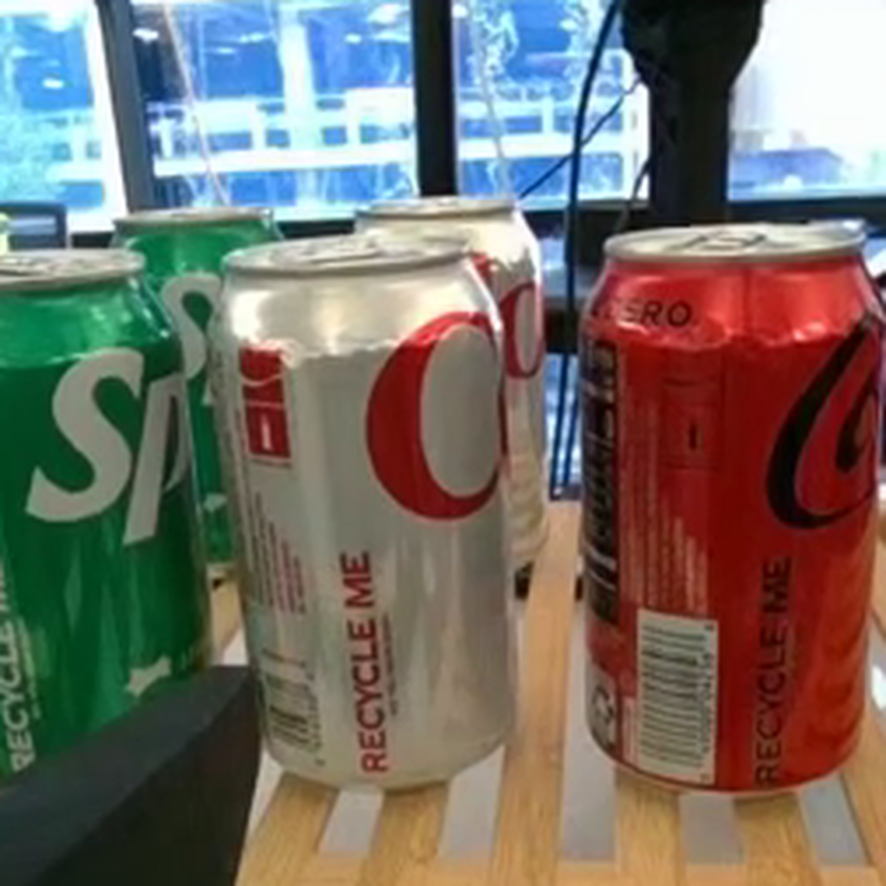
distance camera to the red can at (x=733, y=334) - 0.217 m.
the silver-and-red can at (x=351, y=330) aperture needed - 0.058 m.
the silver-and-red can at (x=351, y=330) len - 0.122 m.
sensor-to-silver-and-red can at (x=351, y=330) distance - 0.227 m.
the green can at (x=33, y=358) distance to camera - 0.233 m.
